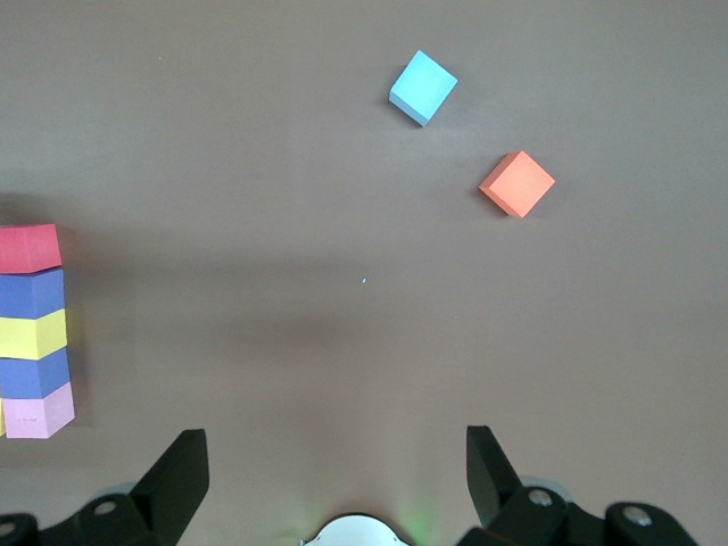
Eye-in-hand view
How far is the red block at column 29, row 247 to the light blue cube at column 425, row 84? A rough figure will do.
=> 564 mm
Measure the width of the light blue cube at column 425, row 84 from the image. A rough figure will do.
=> 58 mm
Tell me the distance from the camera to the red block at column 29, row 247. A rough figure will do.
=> 585 mm
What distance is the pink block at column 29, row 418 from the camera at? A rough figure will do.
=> 615 mm
